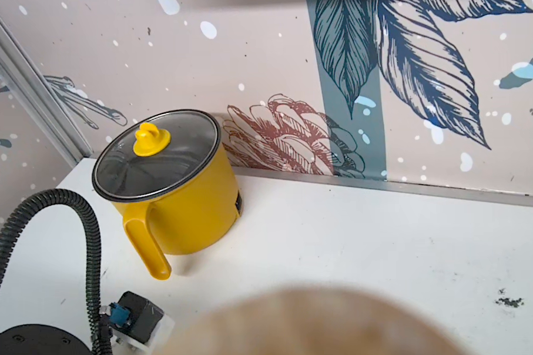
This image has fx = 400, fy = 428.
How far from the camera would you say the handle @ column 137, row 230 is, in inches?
18.3 in
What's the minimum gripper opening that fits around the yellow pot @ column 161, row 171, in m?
0.146 m
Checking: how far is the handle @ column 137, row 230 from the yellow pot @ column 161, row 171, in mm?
73 mm
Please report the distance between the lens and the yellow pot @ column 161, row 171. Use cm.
48.6 cm
